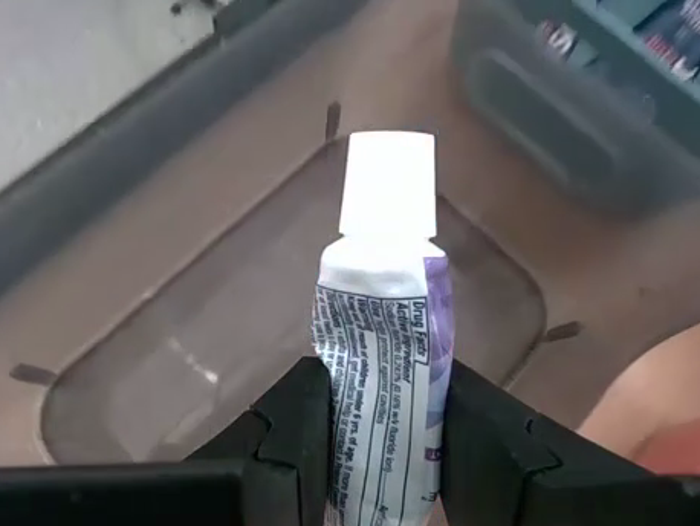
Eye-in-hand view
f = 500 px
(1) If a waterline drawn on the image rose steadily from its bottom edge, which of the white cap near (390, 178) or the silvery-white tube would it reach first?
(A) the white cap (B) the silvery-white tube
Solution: B
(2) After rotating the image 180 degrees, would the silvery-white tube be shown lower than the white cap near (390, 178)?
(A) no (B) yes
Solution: A
